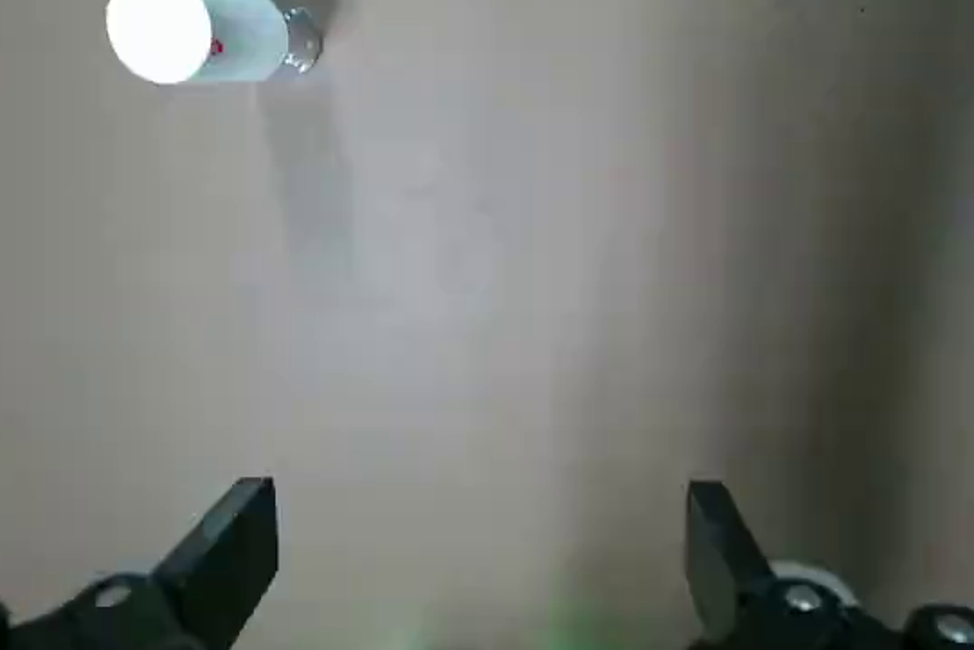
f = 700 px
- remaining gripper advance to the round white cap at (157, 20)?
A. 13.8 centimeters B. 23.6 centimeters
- B.
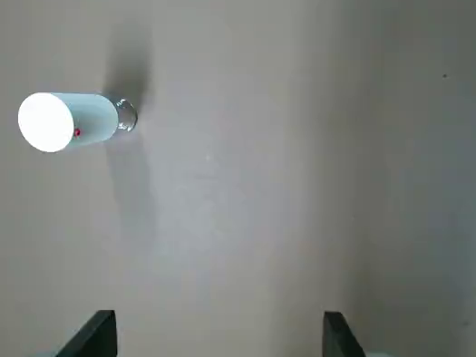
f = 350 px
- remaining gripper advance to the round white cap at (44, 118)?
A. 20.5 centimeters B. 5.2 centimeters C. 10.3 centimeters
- A.
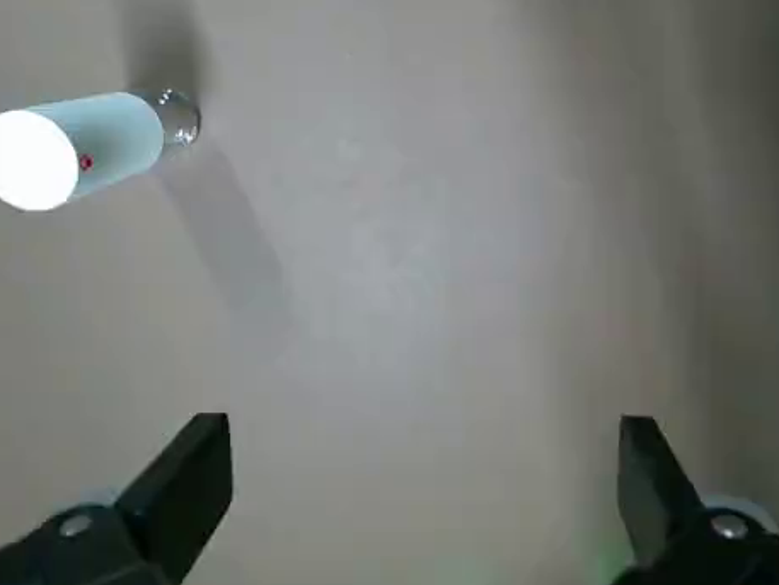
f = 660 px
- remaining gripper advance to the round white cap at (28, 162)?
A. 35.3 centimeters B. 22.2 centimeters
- B.
